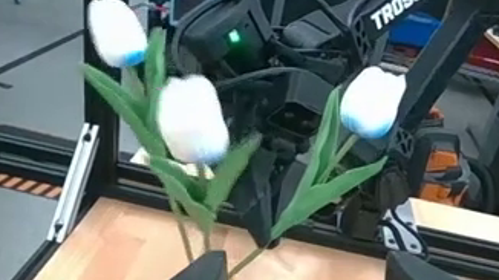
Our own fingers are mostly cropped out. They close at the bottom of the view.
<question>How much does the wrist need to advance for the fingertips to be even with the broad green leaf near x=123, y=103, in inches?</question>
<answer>Approx. 10 inches</answer>
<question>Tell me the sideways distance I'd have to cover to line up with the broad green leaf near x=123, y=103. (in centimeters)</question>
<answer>11 centimeters left</answer>
